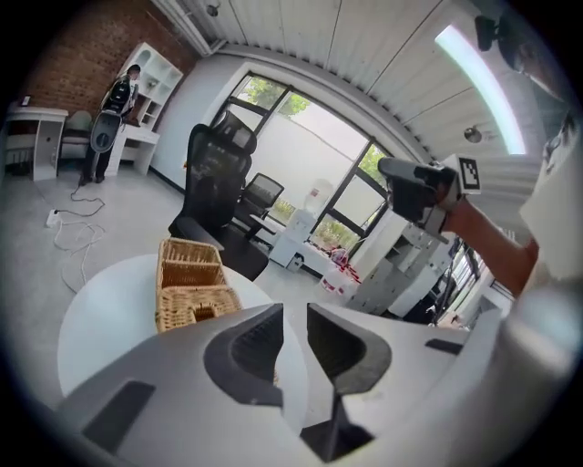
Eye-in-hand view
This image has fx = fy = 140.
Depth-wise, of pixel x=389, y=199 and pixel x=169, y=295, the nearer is pixel x=169, y=295.
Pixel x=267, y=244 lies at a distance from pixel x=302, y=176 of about 1.3 m.
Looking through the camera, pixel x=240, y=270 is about 0.7 m away.
